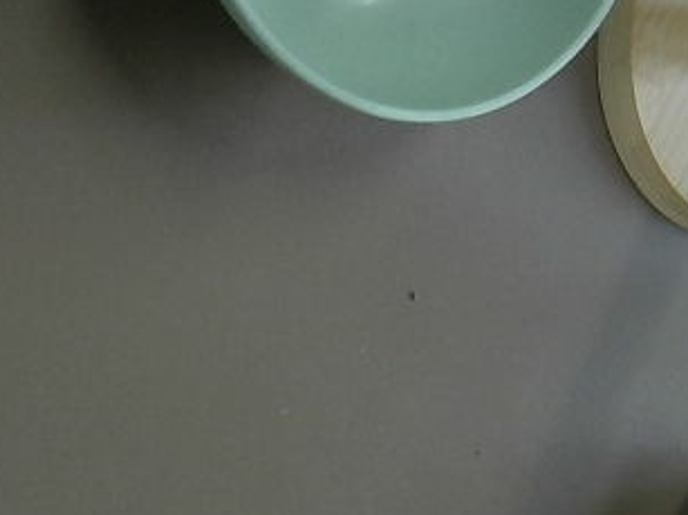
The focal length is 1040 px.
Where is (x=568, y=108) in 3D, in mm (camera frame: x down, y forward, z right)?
(-51, 366, 77)

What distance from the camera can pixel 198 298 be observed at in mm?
318

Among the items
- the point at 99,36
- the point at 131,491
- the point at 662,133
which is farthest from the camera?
the point at 662,133

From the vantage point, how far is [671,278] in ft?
1.305

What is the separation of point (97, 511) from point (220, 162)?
0.115 metres

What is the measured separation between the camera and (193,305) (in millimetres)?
318

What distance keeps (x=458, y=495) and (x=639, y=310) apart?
9.8cm

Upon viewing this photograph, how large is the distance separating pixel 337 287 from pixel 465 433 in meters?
0.075

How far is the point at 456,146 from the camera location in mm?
349

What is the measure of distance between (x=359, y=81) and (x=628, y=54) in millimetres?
120

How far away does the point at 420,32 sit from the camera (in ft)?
1.015

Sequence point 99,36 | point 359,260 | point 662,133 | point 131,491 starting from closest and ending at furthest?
point 99,36 < point 131,491 < point 359,260 < point 662,133

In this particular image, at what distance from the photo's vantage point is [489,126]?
35.3 cm

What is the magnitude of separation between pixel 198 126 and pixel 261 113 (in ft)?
0.067

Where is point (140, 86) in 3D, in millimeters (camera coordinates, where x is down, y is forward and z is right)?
(-50, 301, -59)

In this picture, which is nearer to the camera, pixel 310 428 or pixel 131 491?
pixel 131 491

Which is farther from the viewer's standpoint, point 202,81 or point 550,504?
point 550,504

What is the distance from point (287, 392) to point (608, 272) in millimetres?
130

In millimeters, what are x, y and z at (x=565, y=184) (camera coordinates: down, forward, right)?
(-25, 371, 77)

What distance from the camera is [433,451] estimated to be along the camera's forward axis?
0.364m

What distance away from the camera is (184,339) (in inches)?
12.53

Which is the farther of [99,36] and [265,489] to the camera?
[265,489]

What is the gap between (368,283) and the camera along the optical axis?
1.125 feet
